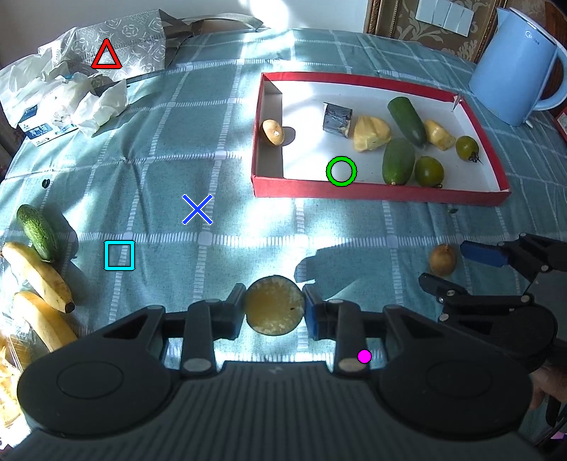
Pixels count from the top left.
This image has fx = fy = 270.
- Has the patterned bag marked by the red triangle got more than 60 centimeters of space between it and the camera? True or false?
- False.
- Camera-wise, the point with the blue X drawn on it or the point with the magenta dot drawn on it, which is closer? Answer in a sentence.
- Of the point with the blue X drawn on it and the point with the magenta dot drawn on it, the shallower in depth is the point with the magenta dot drawn on it.
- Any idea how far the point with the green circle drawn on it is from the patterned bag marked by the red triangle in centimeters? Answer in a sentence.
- The direct distance between the point with the green circle drawn on it and the patterned bag marked by the red triangle works out to 45.7 centimeters.
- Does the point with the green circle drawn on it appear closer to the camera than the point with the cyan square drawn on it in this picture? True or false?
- False.
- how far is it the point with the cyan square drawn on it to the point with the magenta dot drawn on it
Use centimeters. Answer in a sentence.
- Going straight from the point with the cyan square drawn on it to the point with the magenta dot drawn on it covers 25.3 centimeters.
